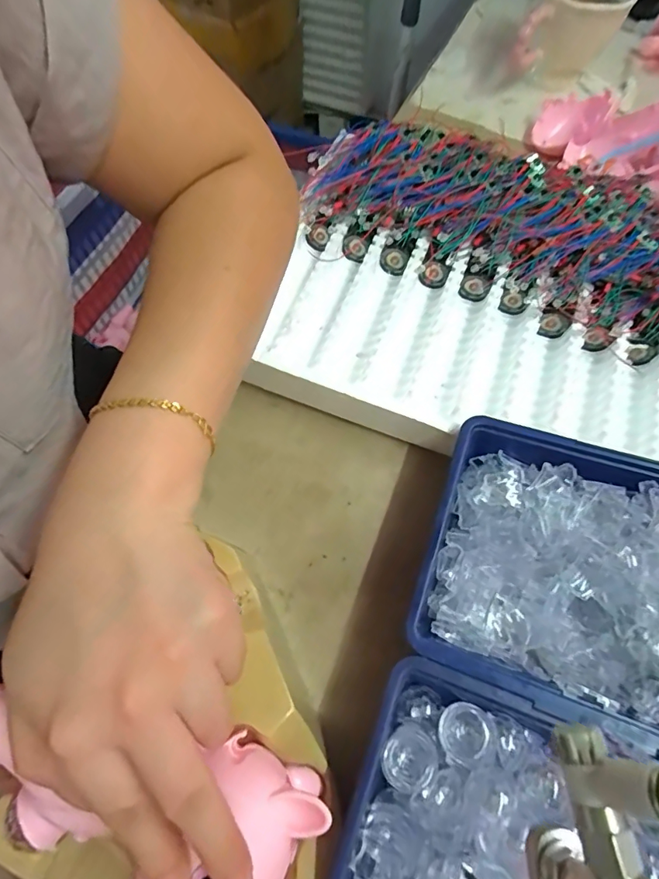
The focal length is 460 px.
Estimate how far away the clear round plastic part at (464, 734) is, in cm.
22.0
